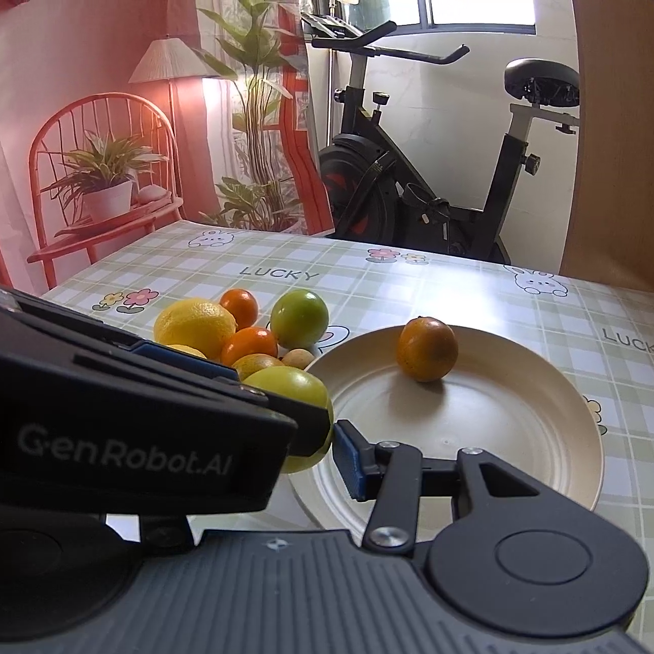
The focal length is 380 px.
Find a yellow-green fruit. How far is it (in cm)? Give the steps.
Location: (199, 323)
Endpoints: (160, 314), (231, 336)
Size in pixels = √((231 - 160)² + (336 - 314)²) = 74 px
Actual size ≈ 5.6 cm
Distance = focal length · actual size / size in pixels = 380 · 5.6 / 74 = 28.8 cm
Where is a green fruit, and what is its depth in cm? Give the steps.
Location: (300, 317)
Endpoints: (270, 321), (328, 316)
Size in pixels = √((328 - 270)² + (321 - 316)²) = 58 px
Actual size ≈ 4.4 cm
Distance = focal length · actual size / size in pixels = 380 · 4.4 / 58 = 28.8 cm
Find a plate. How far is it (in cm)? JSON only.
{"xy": [503, 399], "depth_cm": 22.2}
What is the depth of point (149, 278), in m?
0.458
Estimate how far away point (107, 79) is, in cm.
70.2
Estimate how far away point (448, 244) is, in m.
0.981
